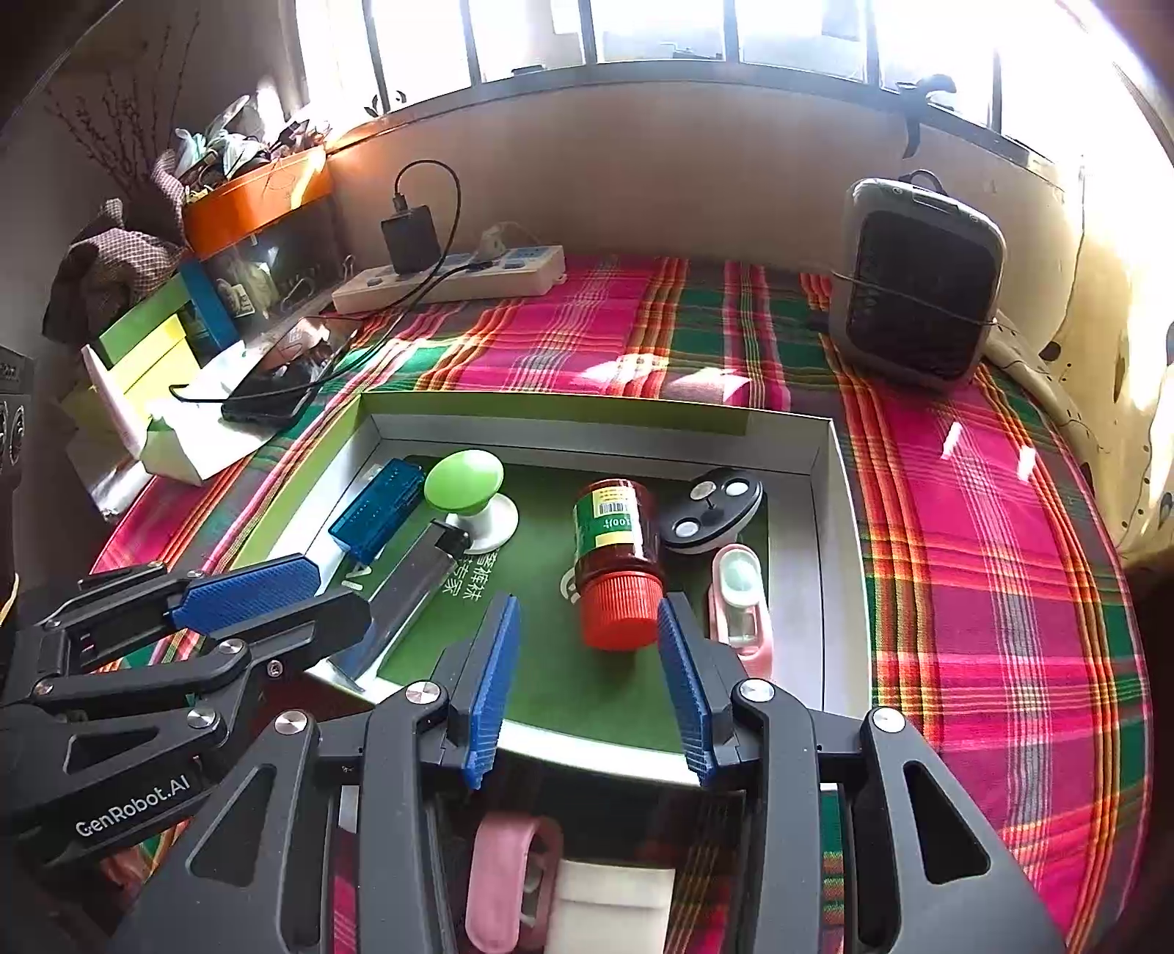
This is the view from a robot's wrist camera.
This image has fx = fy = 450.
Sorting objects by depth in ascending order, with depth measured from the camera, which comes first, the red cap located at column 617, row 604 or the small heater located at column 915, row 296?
the red cap
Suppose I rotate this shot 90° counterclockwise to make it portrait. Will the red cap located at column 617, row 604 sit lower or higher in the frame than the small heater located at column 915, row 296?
lower
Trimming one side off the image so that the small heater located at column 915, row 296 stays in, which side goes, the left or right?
left
